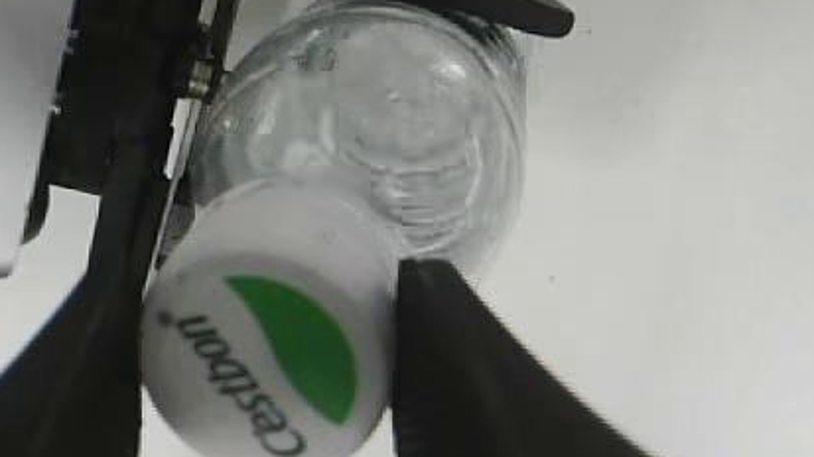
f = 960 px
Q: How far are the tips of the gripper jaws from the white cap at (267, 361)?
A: 0.7 cm.
